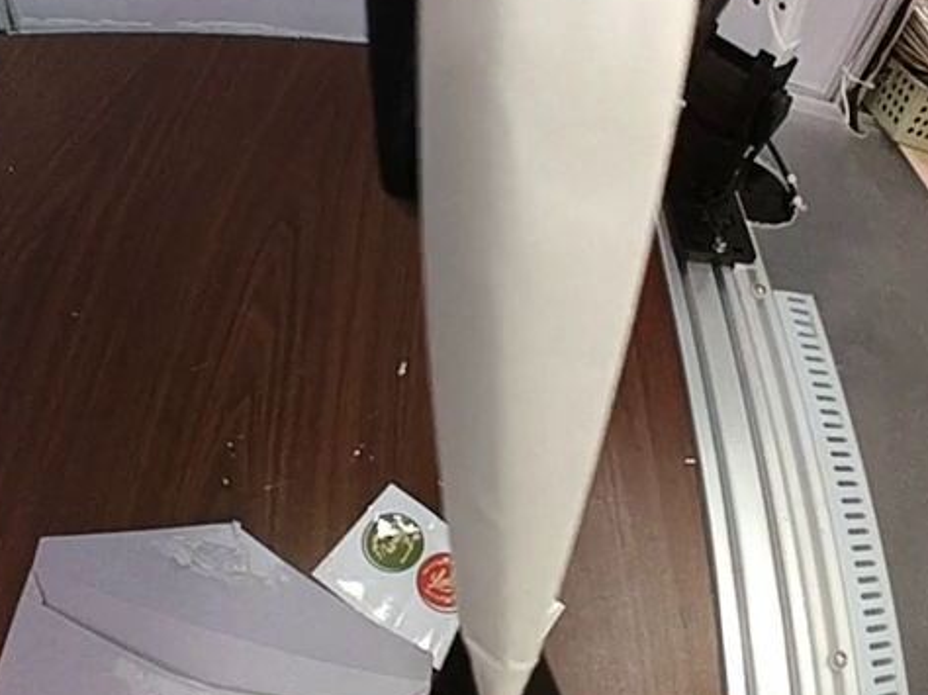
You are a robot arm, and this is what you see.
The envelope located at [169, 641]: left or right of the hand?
left
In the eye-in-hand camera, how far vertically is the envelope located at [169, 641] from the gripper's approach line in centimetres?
17.6 down
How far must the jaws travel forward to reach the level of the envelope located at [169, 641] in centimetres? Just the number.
11.3
